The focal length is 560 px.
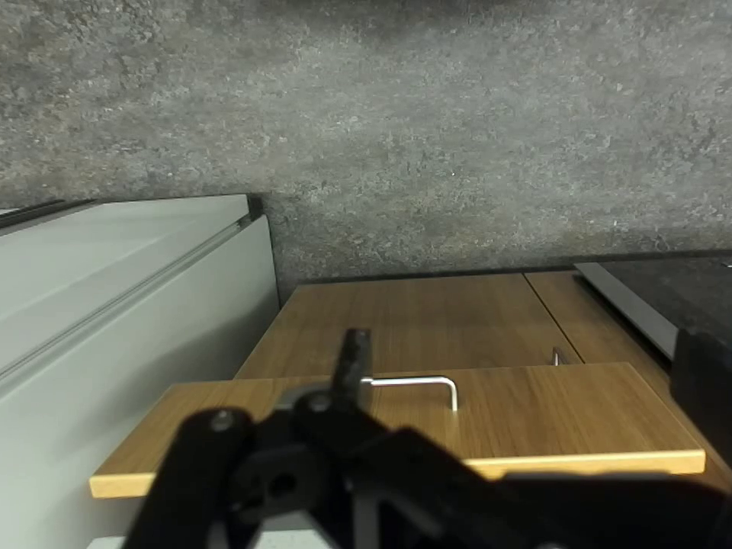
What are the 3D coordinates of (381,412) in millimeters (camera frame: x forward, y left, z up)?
(470, -14, -116)

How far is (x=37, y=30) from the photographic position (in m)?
1.155

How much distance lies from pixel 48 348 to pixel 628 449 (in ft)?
1.598

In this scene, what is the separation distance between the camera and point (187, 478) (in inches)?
3.76

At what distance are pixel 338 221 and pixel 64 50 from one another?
0.631m

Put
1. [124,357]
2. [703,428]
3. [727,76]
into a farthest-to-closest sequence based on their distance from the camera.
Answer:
[727,76], [124,357], [703,428]

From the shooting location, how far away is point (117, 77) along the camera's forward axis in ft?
3.840

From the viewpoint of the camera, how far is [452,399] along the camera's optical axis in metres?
0.466

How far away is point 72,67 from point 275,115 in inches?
16.13

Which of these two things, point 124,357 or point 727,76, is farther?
point 727,76

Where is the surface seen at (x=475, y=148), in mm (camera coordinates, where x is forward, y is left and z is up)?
(1148, -228, 263)

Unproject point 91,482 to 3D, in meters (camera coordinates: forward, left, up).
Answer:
(0.432, 0.202, -0.154)

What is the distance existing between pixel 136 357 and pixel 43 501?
0.620ft

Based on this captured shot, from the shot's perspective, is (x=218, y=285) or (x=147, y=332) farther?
(x=218, y=285)

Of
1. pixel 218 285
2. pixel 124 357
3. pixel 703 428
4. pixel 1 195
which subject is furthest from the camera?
pixel 1 195

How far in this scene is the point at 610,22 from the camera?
106.0cm

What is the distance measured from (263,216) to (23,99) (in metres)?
0.535

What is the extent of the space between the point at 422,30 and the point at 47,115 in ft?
2.569

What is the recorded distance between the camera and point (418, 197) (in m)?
1.186

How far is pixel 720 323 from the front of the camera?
711 millimetres

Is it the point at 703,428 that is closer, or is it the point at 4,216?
the point at 703,428

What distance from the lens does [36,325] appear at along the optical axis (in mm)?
499

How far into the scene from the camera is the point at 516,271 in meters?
1.213
